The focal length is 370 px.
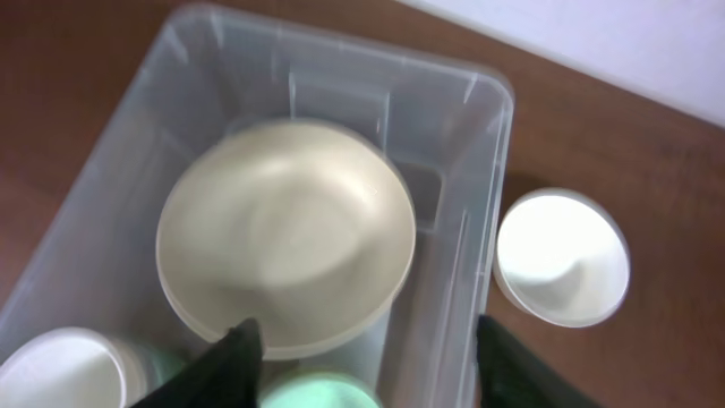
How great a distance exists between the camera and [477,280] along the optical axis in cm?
24.0

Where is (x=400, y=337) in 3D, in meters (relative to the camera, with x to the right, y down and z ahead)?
(0.039, 0.126, 0.343)

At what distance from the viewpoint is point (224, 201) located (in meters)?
0.342

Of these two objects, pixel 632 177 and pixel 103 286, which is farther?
pixel 632 177

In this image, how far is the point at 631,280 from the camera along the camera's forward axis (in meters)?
0.372

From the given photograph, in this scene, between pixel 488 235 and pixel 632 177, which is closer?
pixel 488 235

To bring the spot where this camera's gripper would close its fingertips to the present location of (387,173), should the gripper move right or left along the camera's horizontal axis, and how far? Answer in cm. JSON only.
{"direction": "right", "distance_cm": 2.6}

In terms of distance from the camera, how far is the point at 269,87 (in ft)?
1.244

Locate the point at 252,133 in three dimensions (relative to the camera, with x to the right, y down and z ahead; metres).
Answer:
(-0.103, -0.067, 0.352)

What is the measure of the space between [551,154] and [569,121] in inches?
2.15

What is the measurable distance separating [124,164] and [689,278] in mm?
543

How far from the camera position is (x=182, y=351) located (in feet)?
1.082

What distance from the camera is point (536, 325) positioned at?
35.2 cm

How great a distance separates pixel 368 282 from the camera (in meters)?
0.303

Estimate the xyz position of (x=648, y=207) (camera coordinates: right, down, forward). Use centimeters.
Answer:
(31.9, 0.6, 40.1)

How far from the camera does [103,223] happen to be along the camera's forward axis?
0.285 m

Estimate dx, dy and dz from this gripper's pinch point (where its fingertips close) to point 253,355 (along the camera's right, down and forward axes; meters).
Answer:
(-0.025, 0.002, -0.006)

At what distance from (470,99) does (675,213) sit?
11.48 inches

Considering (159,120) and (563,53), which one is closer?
(159,120)

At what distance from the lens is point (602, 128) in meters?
0.436

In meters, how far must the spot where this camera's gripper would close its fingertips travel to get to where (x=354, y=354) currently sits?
0.262

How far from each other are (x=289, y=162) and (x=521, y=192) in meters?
0.252

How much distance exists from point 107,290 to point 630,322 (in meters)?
0.485

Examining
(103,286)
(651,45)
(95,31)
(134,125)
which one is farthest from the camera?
(95,31)

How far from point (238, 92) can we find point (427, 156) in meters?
0.210

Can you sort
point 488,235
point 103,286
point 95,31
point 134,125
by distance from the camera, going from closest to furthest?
point 488,235
point 134,125
point 103,286
point 95,31

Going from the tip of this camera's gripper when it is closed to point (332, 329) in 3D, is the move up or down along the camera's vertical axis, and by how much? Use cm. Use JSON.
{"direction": "down", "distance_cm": 6.0}
